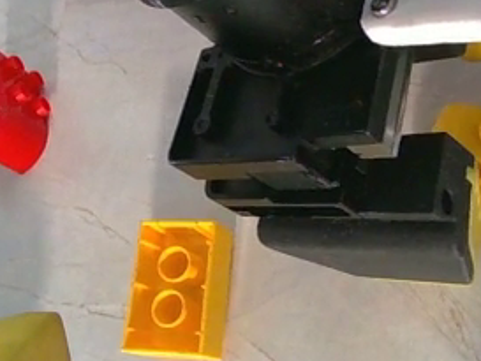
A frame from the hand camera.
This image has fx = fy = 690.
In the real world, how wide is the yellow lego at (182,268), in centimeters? 3.6
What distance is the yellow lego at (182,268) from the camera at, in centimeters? 25.9
